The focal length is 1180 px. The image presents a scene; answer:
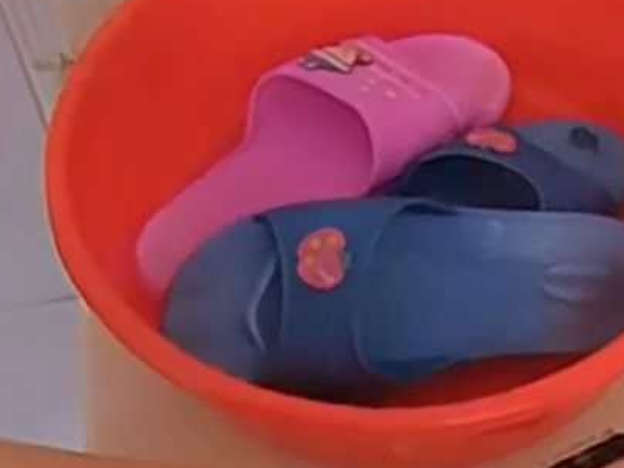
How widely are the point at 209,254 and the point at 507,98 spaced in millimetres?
215

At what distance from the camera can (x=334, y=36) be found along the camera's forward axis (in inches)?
26.85

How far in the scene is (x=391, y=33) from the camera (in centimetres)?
69.6

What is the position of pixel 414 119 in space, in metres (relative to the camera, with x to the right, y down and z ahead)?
(0.055, -0.062, 0.628)

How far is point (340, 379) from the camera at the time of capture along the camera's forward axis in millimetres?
533

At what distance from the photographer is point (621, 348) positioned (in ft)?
1.57

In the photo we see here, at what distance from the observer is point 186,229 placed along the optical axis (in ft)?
2.08

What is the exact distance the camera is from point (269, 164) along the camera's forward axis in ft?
2.09

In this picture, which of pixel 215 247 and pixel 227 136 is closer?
pixel 215 247

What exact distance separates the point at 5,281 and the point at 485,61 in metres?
0.42

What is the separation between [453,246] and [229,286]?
4.24 inches

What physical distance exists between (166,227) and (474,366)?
0.595 feet

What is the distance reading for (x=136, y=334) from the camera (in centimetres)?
50.1

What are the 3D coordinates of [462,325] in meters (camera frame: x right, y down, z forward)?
(0.073, 0.043, 0.564)

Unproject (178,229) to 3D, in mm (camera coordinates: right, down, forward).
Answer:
(-70, -3, 633)

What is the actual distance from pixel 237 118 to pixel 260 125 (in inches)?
0.60

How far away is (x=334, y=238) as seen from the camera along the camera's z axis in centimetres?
53.5

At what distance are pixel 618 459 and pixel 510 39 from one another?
0.25m

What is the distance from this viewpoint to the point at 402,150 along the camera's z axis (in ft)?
2.05
